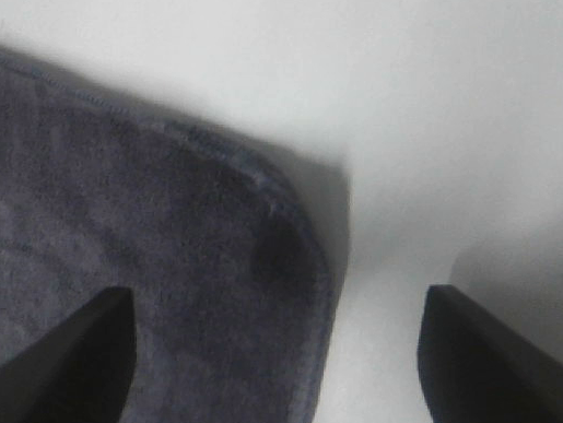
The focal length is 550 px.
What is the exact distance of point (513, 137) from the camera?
118 millimetres

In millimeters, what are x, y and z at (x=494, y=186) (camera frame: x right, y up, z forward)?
(47, 6, 122)

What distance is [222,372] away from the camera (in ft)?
0.539

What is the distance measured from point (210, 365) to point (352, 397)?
4.4 centimetres

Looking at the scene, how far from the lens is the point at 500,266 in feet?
0.411

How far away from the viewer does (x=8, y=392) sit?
0.077 meters

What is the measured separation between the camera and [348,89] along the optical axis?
13.4cm

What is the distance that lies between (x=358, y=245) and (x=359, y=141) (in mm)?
27

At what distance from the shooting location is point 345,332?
0.148 m

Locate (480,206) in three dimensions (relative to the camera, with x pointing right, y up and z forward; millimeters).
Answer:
(45, 1, 125)

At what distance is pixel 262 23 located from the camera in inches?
5.53

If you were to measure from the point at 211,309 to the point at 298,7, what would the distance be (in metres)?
0.088

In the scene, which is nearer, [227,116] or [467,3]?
[467,3]

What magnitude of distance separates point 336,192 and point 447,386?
0.178 ft

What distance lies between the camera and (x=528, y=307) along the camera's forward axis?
0.124m

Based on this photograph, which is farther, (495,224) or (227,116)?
(227,116)

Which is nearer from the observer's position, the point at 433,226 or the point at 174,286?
the point at 433,226

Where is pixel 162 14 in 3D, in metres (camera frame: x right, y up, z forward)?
(-0.034, 0.057, 0.155)

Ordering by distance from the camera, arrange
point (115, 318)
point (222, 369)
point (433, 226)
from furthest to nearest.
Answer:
point (222, 369) > point (433, 226) > point (115, 318)

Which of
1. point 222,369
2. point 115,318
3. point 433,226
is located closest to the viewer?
point 115,318

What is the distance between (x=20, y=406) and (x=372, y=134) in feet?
0.308

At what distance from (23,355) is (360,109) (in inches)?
3.53

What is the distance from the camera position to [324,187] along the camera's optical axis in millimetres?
143
